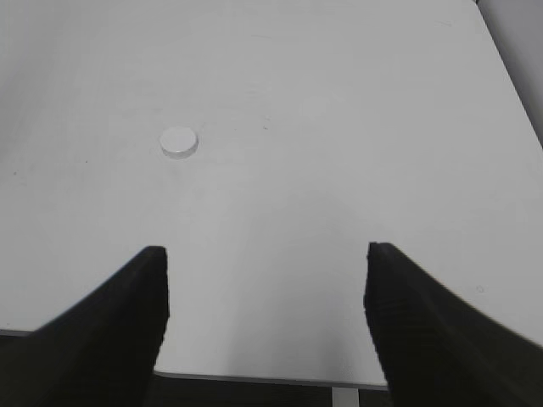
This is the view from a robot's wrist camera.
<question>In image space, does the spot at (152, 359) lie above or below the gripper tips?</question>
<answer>Below</answer>
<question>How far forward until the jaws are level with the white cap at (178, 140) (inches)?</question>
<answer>12.9 inches</answer>
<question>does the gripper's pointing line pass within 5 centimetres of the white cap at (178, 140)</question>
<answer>Nope</answer>
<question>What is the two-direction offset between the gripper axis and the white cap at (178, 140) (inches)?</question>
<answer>Left 3.6 inches; down 2.5 inches</answer>
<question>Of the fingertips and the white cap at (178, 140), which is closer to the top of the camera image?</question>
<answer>The white cap at (178, 140)</answer>
